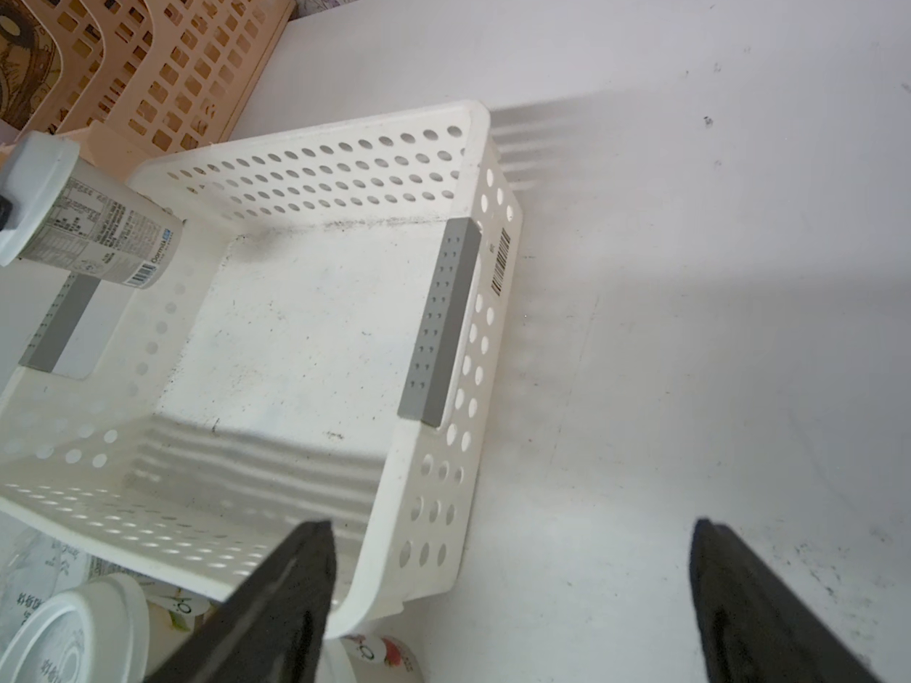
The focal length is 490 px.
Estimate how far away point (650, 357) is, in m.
0.237
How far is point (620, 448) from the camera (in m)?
0.224
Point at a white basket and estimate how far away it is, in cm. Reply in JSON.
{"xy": [229, 430], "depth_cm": 32.1}
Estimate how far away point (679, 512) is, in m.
0.204
